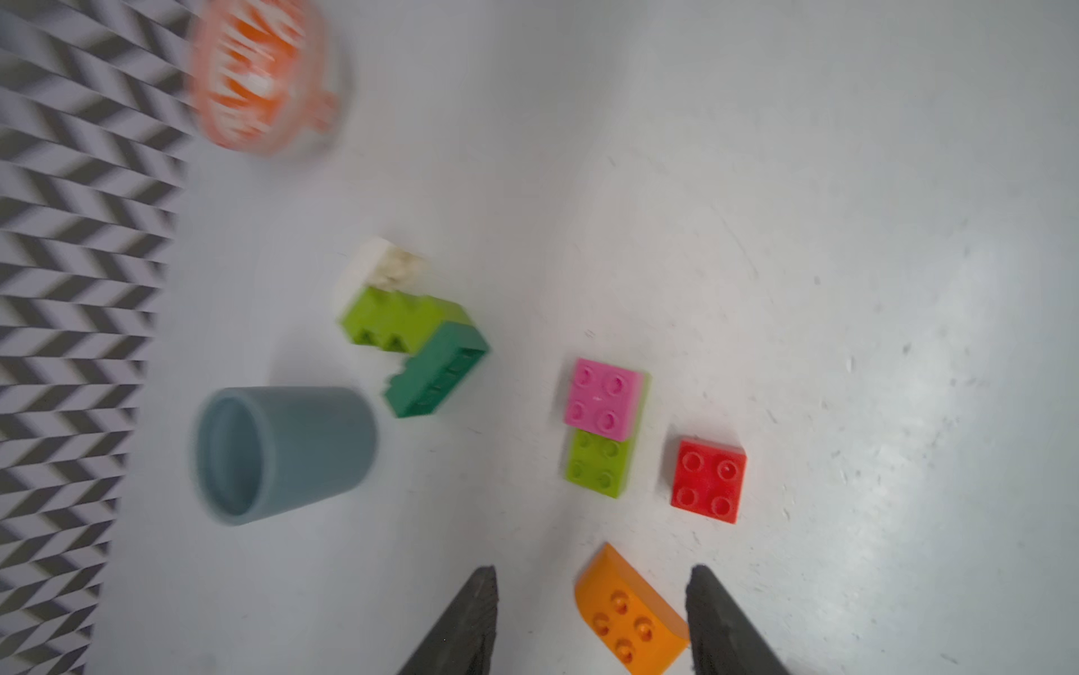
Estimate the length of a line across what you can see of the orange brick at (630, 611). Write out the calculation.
Physical size ≈ 3.4 cm
Opposite edges: (601, 640), (653, 590)
Size in pixels = √((653 - 601)² + (640 - 590)²) = 72 px
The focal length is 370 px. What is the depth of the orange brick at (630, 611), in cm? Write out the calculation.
Depth = focal length · physical size / size in pixels = 370 · 3.4 / 72 = 17.5 cm
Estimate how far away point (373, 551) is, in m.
0.271
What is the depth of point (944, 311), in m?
0.162
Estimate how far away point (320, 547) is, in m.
0.291
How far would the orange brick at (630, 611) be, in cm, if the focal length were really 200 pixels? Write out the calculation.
Depth = focal length · physical size / size in pixels = 200 · 3.4 / 72 = 9.4 cm
